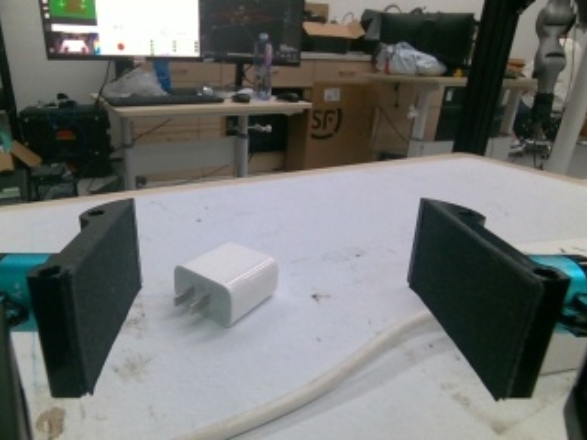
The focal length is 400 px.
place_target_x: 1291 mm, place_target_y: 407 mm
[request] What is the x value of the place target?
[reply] 1291 mm
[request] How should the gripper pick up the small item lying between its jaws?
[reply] Close gently on its flat sides, avoiding the prongs.
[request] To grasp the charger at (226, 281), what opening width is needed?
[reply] 56 mm
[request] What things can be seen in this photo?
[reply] A white plug adapter, a pale cable, two black gripper jaws, desks, monitors, a bottle and cardboard boxes are in view.
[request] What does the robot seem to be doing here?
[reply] It seems to be getting ready to grasp the object on the table between its open jaws.
